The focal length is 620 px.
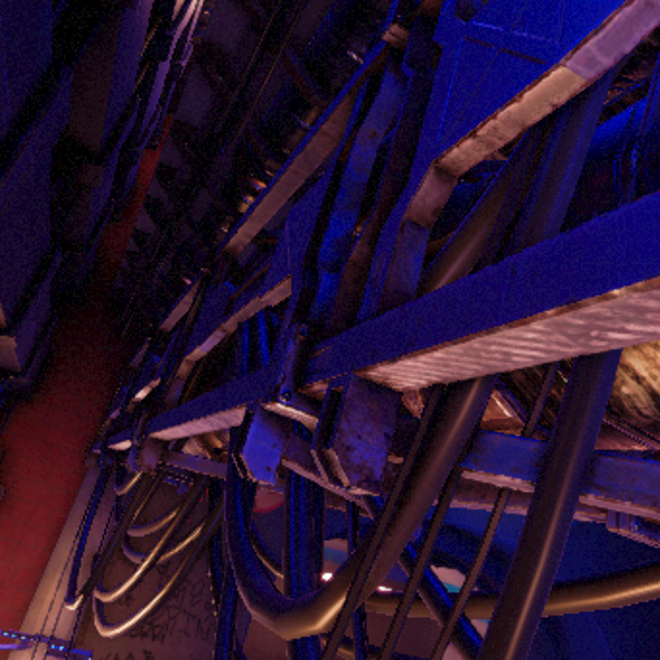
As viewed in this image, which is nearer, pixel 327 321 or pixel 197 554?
pixel 327 321

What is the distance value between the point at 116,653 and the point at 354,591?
17.1m

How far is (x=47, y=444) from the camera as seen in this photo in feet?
61.0

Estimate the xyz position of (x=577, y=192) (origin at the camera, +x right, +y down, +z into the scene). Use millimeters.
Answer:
(882, -499, 2109)

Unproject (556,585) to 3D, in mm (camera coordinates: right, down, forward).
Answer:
(1021, 1106, 2938)

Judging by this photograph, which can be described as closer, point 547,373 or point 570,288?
point 570,288

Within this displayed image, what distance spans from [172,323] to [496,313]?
10152 mm

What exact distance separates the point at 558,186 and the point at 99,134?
29.0ft

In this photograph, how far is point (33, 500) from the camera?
18259mm

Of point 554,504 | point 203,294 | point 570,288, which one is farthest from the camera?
point 203,294

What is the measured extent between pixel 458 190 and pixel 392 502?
1722mm

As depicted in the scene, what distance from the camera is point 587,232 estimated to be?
3.99 ft

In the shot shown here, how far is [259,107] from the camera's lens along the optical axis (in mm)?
8130

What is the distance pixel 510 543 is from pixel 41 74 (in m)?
20.8

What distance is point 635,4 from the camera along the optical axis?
4.93 ft

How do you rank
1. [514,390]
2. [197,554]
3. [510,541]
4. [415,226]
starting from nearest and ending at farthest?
[415,226]
[514,390]
[197,554]
[510,541]

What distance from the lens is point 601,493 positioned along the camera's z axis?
1.82 metres

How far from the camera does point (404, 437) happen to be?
211 centimetres

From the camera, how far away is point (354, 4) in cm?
501

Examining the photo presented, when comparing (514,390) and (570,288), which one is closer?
(570,288)

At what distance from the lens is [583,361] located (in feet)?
6.05

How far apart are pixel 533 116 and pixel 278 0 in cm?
362

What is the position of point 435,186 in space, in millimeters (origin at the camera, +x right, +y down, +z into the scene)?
(402, -557, 2270)
